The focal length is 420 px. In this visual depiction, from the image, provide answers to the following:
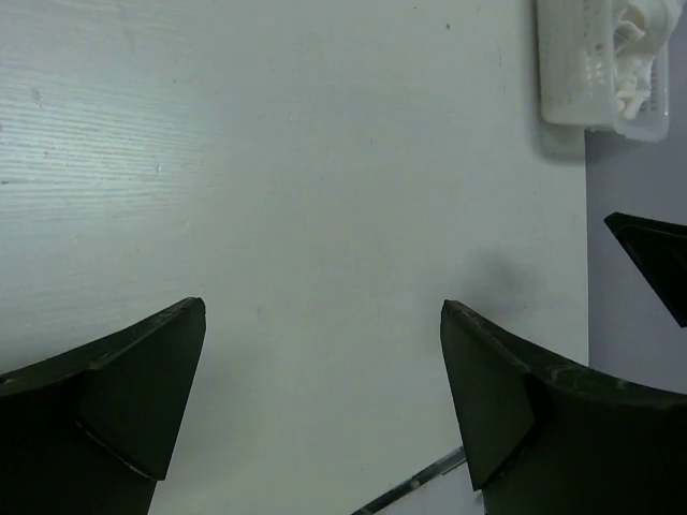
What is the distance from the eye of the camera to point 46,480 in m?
0.07

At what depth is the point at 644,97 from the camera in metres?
0.62

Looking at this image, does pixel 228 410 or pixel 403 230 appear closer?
pixel 228 410

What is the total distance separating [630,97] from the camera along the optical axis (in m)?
0.59

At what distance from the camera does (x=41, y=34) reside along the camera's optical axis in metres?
0.23

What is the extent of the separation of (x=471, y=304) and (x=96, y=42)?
43.6cm

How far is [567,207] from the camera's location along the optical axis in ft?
2.21

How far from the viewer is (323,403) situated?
0.36m

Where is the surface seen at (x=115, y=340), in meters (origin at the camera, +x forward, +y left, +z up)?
(0.103, 0.054, -0.019)

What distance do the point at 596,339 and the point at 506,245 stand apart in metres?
0.37

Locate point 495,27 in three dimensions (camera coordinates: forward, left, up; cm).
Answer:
(52.4, -20.1, 29.5)

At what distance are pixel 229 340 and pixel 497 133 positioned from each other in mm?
424

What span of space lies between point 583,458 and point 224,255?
0.27 meters

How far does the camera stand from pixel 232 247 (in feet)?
0.99

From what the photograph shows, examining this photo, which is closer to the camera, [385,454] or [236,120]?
[236,120]

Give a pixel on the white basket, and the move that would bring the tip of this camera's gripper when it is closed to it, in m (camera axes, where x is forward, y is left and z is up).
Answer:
(564, 75), offset (0.403, -0.309, 0.263)

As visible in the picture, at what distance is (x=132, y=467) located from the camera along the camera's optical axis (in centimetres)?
9.9
